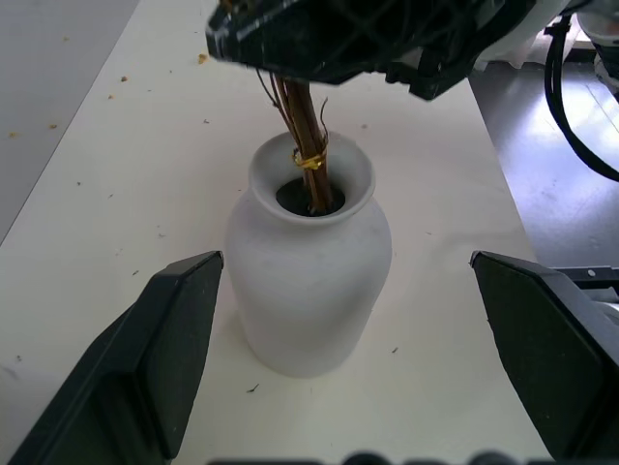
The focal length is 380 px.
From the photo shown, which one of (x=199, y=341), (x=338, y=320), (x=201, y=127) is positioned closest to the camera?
(x=199, y=341)

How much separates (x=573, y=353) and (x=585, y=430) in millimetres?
13

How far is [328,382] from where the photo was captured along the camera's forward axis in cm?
23.1

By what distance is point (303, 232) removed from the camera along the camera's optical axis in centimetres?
13.4

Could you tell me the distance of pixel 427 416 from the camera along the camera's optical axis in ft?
0.72

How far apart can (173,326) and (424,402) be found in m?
0.20

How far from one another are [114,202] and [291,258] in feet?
0.73

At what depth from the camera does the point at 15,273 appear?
0.868 ft

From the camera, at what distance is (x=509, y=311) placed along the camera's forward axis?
0.286 feet

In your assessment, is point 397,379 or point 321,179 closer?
point 321,179

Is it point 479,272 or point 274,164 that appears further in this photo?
point 274,164

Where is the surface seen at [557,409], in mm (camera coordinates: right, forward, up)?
(46, 70, -33)

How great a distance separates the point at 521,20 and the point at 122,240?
0.896 ft

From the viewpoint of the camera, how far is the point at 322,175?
132 millimetres

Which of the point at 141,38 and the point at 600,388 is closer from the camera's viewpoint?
the point at 600,388

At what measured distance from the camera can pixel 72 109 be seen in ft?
1.19

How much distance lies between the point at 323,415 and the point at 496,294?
161 mm

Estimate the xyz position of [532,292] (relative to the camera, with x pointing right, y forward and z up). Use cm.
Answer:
(4.6, 7.8, -1.2)

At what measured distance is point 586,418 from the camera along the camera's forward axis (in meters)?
0.06

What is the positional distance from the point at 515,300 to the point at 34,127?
41.4 cm

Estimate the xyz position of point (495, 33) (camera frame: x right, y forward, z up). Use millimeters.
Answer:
(48, 98, 52)

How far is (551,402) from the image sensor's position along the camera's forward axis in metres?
0.07

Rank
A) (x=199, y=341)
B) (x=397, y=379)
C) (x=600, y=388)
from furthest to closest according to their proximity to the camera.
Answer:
(x=397, y=379)
(x=199, y=341)
(x=600, y=388)
